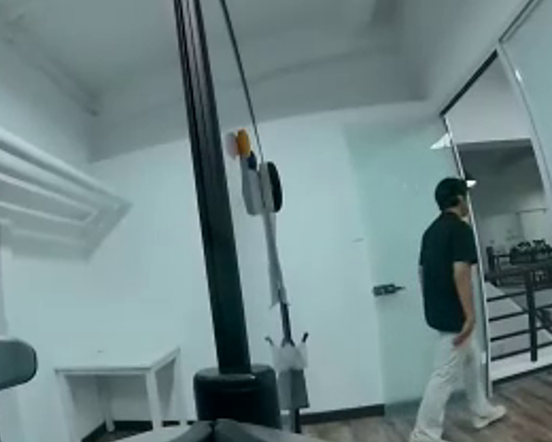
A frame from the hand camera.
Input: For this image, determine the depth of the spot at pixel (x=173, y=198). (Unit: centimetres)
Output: 268.4
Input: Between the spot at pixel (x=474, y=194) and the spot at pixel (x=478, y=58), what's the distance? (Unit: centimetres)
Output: 118.0
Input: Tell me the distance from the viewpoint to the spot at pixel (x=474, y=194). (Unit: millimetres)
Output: 2782
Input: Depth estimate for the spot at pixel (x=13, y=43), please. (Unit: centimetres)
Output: 184.9
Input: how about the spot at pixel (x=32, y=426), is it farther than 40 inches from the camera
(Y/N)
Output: Y.
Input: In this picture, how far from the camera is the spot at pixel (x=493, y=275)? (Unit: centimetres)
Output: 266.3
